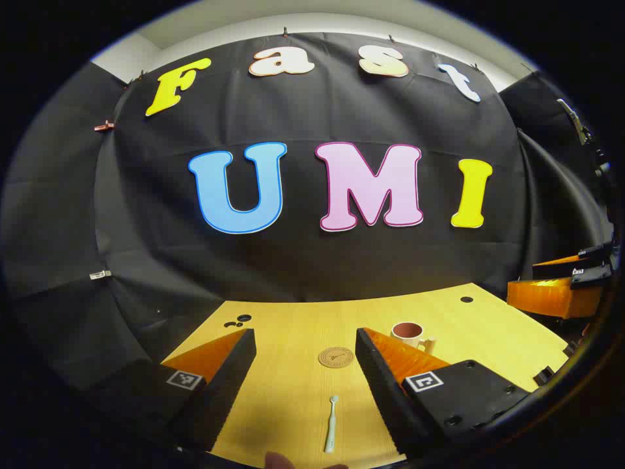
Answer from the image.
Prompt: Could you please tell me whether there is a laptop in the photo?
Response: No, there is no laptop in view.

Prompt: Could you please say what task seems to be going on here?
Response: A gripper seems to be getting ready to handle the small items on a table, though the exact task isn't clear.

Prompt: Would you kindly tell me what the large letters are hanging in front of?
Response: The large letters are on a black cloth backdrop behind the table.

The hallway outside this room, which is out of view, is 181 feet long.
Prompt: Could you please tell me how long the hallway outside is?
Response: The hallway outside is 181 feet long.

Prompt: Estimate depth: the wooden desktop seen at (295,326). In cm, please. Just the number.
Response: 61.9

